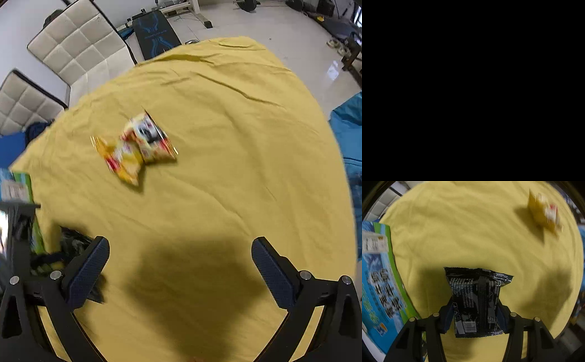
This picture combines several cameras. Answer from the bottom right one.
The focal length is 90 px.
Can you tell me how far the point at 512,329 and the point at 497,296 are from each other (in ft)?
0.13

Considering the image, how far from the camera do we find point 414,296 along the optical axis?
0.329 ft

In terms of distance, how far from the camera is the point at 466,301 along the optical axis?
0.09m

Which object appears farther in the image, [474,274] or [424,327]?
[474,274]

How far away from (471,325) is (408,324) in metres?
0.07

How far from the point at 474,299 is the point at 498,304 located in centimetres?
2.8

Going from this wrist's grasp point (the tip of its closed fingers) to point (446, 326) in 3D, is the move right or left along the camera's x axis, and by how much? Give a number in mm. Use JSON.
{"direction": "left", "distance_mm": 24}

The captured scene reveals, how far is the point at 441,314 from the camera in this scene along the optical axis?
0.236ft

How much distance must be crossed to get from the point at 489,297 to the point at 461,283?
0.03 m

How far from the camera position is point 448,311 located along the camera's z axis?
0.08 metres

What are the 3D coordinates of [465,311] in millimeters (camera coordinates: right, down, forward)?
(-9, 40, 87)

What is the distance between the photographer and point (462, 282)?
81 mm

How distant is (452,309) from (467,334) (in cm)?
4.2

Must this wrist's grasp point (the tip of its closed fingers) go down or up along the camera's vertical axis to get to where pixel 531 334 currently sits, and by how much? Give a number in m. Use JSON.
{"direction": "down", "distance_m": 0.018}

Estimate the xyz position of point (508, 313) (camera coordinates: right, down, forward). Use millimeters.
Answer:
(35, 39, 75)

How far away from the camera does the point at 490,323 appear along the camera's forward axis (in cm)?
8.9

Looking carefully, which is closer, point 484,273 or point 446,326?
point 446,326

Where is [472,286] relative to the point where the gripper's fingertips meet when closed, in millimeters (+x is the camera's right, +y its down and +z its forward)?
(-1, -24, -49)

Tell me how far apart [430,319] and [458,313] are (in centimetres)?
3.4

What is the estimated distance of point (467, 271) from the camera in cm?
8.5

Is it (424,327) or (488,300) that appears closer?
(424,327)

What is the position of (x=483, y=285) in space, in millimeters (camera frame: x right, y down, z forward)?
(10, 10, 81)

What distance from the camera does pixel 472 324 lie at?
0.09m

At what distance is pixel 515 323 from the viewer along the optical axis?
5.9 cm

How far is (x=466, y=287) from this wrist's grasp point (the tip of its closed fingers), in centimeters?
5.5
